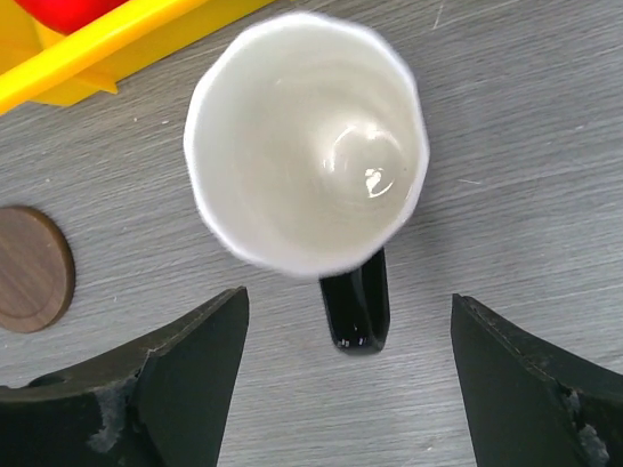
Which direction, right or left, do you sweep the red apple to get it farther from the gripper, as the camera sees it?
Left.
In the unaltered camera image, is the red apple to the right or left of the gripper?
Left.
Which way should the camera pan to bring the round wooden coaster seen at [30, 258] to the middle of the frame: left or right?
Left.
